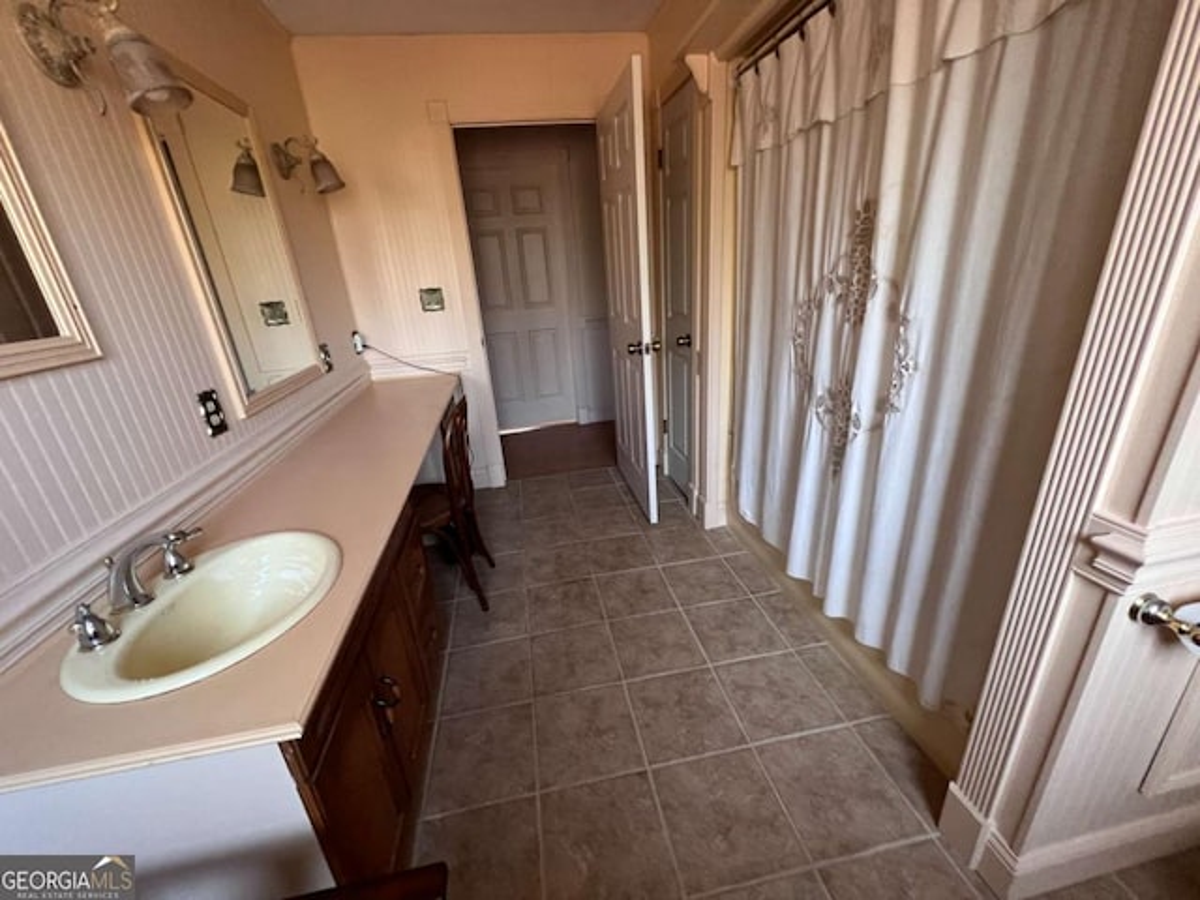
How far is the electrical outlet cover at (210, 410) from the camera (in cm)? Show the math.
Edges: (204, 390), (220, 435)
Physical span: about 13.8 cm
Span in the image = sqrt((220 - 204)^2 + (435 - 390)^2) = 48 px
Focal length: about 490 px
Depth = focal length * physical span / span in the image = 490 * 13.8 / 48 = 140.9 cm
